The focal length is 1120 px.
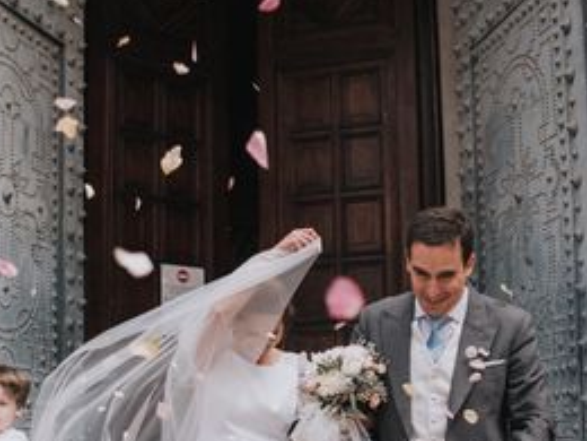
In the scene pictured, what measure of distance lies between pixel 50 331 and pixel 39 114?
129 cm

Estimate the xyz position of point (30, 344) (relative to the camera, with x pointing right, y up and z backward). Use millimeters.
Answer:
(-1501, -708, -6306)

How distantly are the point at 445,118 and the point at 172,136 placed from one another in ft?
6.49

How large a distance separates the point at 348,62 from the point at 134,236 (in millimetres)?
2011

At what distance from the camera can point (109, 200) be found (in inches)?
302

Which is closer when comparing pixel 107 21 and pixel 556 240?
pixel 556 240

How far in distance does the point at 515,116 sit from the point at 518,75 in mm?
230

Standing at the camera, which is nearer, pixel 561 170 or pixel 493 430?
pixel 493 430

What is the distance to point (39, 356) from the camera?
6.39 metres

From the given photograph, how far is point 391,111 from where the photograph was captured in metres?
8.06

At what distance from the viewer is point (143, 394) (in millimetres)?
4557

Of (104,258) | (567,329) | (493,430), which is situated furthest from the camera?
(104,258)

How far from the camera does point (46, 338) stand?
21.3 ft

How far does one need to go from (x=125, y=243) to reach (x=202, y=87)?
1.47m

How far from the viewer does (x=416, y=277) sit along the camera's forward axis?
392 cm

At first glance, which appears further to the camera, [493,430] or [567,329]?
[567,329]

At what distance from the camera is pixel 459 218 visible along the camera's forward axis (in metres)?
3.89

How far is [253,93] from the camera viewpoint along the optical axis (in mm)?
8642

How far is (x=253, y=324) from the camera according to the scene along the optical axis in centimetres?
412

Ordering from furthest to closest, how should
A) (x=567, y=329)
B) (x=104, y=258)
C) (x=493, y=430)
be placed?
(x=104, y=258)
(x=567, y=329)
(x=493, y=430)

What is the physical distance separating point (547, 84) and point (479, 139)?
1.10 m

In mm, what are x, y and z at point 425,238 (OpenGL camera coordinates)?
(453, -64, -3855)

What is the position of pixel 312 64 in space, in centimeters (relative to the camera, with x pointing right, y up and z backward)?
(14, 113, -832)
